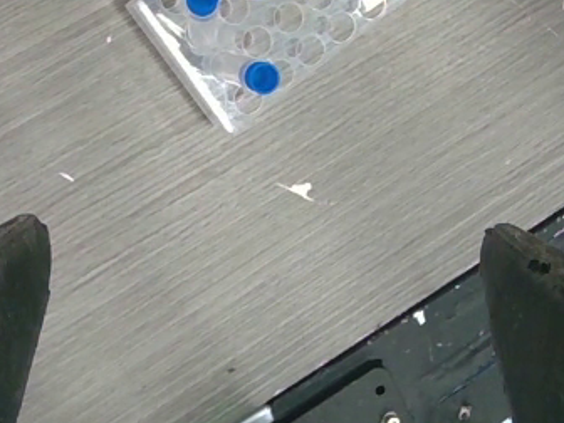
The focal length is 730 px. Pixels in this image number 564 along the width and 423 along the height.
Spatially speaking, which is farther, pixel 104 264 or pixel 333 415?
pixel 333 415

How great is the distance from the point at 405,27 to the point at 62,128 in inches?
7.37

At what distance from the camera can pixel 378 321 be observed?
1.413 feet

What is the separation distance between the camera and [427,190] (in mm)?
419

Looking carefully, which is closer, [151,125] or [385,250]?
[151,125]

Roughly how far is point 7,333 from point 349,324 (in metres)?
0.314

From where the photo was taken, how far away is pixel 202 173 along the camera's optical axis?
37.4 centimetres

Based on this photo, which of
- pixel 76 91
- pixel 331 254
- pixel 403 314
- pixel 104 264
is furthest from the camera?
pixel 403 314

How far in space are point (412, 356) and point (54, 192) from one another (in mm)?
229

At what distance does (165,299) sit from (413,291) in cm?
14.7

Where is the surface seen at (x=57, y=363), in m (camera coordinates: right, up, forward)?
(-0.114, -0.077, 0.376)

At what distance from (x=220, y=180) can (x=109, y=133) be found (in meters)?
0.062

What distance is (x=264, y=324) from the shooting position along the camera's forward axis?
1.338 feet

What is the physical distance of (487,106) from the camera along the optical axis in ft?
1.368

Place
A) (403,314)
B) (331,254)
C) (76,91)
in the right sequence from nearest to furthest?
(76,91), (331,254), (403,314)

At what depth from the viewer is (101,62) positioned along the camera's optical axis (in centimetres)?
34.3

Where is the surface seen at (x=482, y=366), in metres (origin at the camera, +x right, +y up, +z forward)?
(0.124, -0.095, 0.460)

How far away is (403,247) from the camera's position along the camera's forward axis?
1.389ft

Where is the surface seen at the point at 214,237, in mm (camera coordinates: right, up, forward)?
(-36, -13, 385)

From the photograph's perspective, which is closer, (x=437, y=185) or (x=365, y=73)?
(x=365, y=73)

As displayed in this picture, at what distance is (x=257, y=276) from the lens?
0.399 meters

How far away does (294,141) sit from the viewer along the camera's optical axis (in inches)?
15.15

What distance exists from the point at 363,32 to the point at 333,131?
55mm
